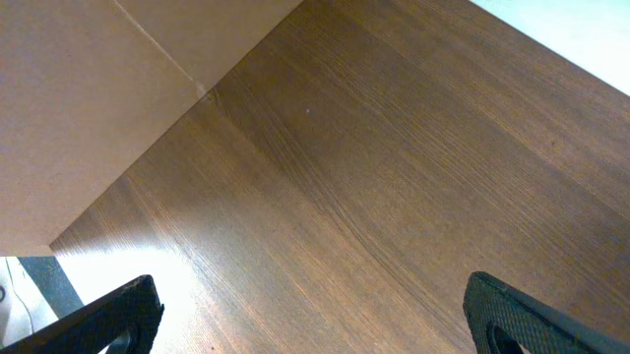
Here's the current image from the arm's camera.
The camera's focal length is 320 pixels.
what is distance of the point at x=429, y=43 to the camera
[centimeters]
52.3
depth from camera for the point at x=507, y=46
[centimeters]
49.9
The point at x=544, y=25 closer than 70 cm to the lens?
Yes
